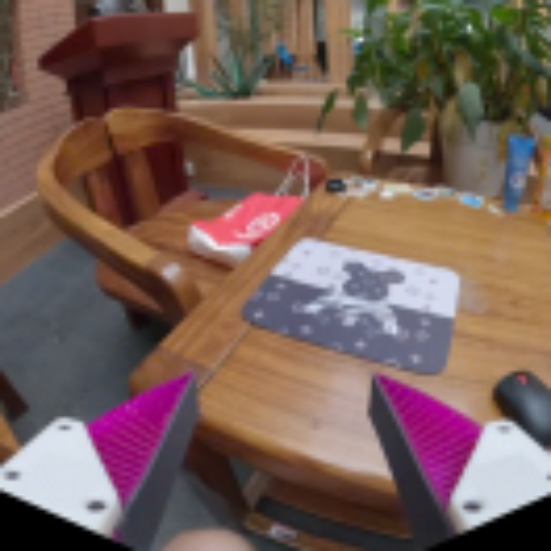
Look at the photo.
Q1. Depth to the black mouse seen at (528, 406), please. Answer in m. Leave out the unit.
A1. 0.268

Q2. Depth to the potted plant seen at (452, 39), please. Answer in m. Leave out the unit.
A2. 0.850

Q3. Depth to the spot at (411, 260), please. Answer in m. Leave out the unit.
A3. 0.528

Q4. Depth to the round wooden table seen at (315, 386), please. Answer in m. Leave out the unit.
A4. 0.358

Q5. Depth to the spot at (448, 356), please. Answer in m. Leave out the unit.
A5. 0.368

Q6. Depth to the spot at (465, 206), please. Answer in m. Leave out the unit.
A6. 0.672

